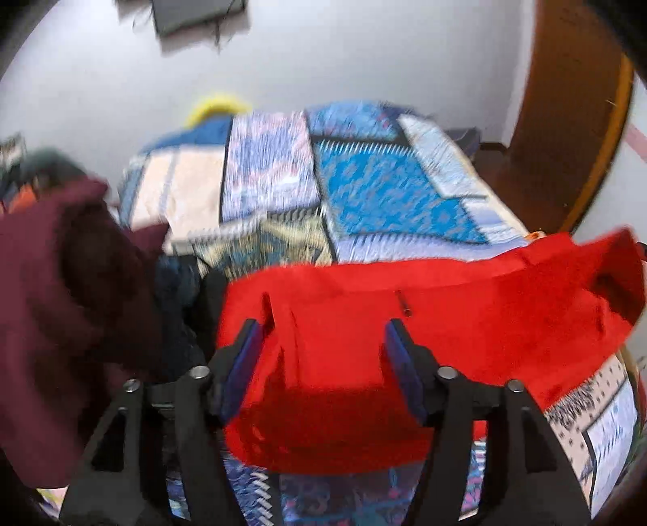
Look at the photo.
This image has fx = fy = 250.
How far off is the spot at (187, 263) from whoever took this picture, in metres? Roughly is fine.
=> 0.28 m from the camera.
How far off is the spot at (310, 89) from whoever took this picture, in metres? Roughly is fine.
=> 1.03 m from the camera.
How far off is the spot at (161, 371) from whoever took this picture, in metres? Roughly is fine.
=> 0.14 m from the camera.
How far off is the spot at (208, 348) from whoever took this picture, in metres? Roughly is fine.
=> 0.22 m from the camera.
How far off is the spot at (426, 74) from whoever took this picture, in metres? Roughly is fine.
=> 1.05 m from the camera.
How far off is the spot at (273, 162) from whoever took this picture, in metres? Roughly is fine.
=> 0.42 m from the camera.
